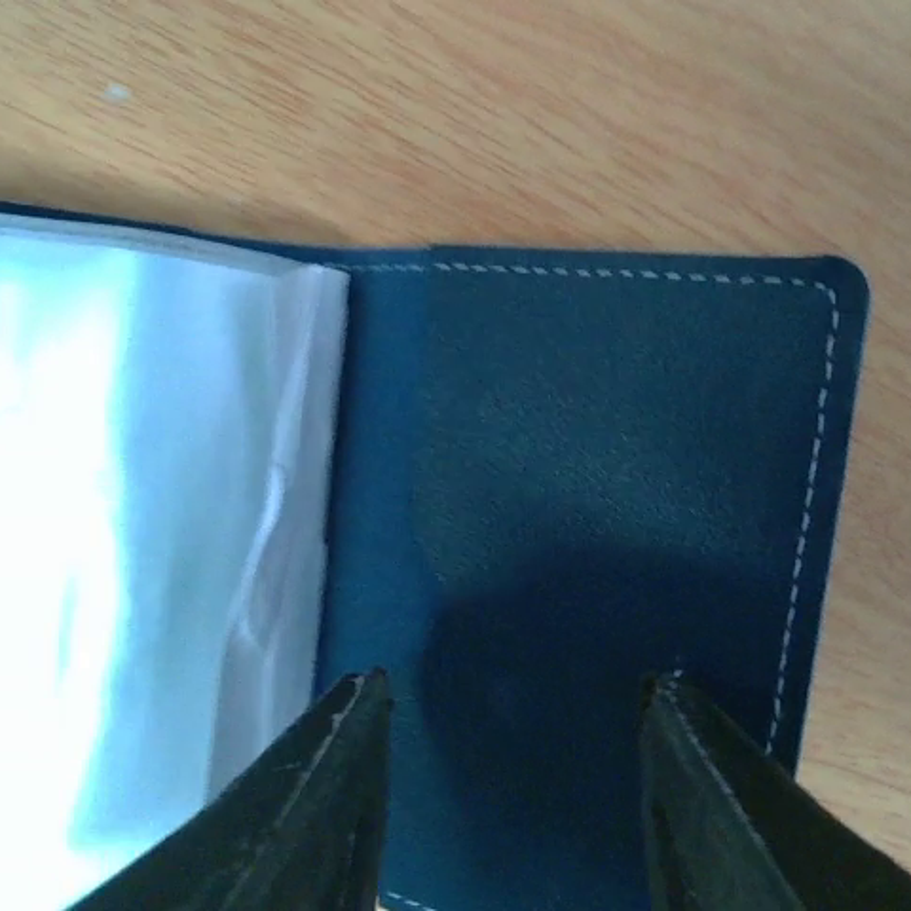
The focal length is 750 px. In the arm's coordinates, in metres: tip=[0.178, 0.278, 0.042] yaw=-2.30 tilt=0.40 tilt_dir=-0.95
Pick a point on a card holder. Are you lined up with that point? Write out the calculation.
Card holder: at (591, 494)
Going straight down, the gripper lands at: (497, 641)
Gap right in the image ≈ 0.016 m
Gap up in the image ≈ 0.025 m
Image right, in the arm's axes = (cos(yaw), sin(yaw)) = (cos(-2.30), sin(-2.30)) = (-0.666, -0.746)
Image up, in the arm's axes = (-sin(yaw), cos(yaw)) = (0.746, -0.666)
Move = gap right × image right + gap up × image up = 0.016 × (-0.666, -0.746) + 0.025 × (0.746, -0.666) = (0.008, -0.029) m
Goal = tip + move = (0.178, 0.278) + (0.008, -0.029) = (0.186, 0.249) m
Distance to move = √(0.008² + (-0.029)²) = 0.030 m
Lined up (within 0.02 m)? 0.030 ≥ 0.02, so no
